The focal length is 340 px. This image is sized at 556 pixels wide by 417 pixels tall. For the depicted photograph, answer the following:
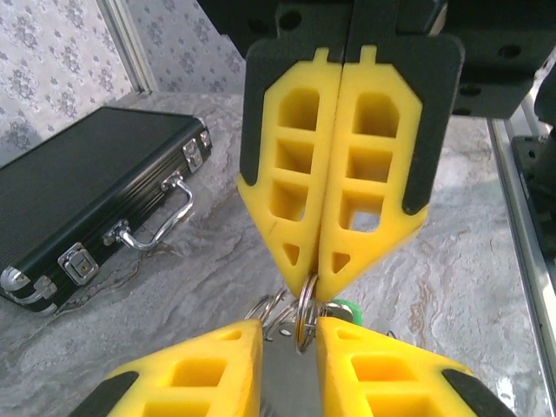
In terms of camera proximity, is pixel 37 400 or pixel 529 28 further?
pixel 37 400

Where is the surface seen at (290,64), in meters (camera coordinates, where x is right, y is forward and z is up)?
(0.002, 0.086, 0.037)

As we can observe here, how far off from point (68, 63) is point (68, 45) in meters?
0.034

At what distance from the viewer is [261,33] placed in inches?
4.22

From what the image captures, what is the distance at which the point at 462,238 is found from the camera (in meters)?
0.336

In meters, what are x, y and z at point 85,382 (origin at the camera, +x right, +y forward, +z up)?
(-0.161, 0.275, -0.142)

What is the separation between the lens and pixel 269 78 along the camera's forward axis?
0.089 metres

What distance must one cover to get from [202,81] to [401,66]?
2.551 ft

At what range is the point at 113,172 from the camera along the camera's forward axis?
1.275ft

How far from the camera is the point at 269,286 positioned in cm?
32.4

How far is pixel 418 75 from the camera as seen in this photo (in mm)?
77

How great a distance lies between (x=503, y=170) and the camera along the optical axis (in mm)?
407

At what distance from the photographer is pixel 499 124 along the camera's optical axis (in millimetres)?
478

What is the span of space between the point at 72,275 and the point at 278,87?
32.7cm

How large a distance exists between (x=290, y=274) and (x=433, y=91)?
0.190 feet

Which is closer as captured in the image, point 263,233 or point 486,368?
point 263,233

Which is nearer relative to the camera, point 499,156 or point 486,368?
point 486,368

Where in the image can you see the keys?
(346, 307)
